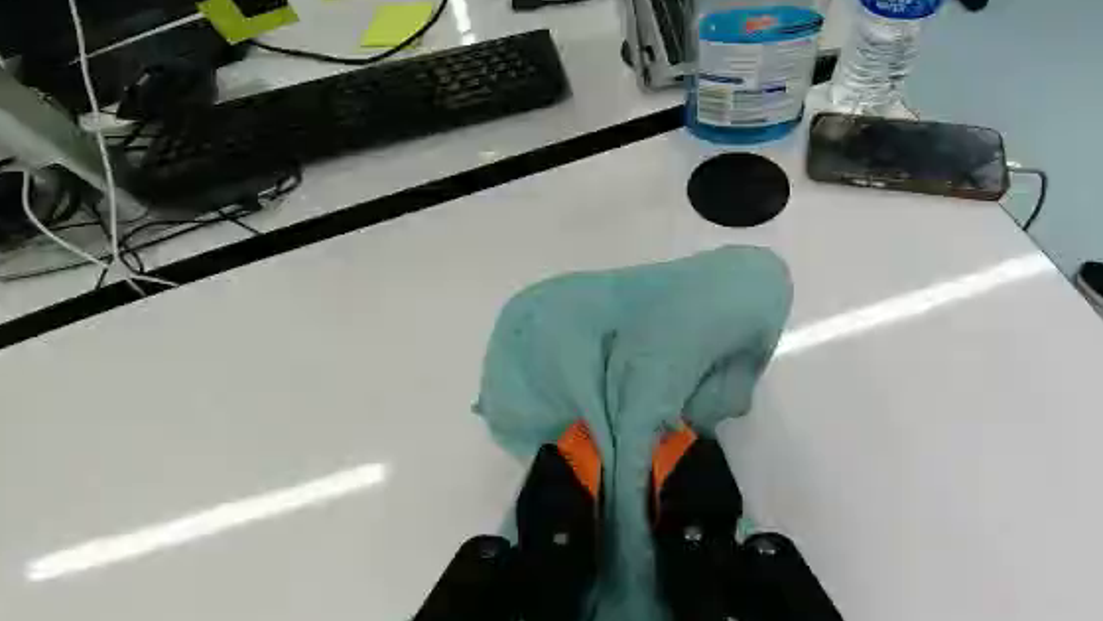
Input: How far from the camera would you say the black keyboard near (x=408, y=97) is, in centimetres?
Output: About 47.9 centimetres.
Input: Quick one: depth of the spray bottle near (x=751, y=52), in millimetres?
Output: I'd estimate 367 millimetres.
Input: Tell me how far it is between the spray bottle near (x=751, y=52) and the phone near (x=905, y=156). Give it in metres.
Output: 0.165 metres or so.
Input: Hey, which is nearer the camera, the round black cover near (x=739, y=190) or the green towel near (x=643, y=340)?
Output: the green towel
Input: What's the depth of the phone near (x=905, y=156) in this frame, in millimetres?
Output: Estimated at 409 millimetres.
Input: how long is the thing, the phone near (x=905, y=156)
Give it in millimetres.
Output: I'd put the phone near (x=905, y=156) at 169 millimetres.
